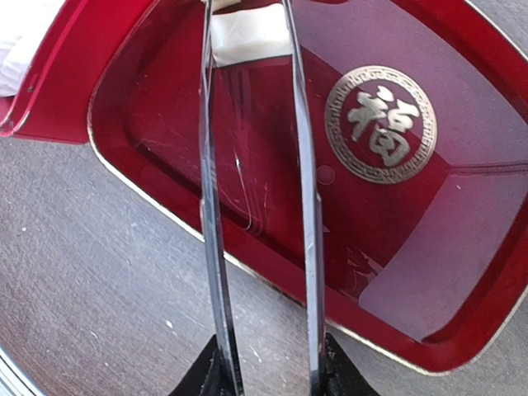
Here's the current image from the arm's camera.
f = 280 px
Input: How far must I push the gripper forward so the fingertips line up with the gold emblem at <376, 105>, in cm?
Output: 6.2 cm
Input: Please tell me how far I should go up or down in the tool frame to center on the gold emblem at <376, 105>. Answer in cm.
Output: up: 7.8 cm
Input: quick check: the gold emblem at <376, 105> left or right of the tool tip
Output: right
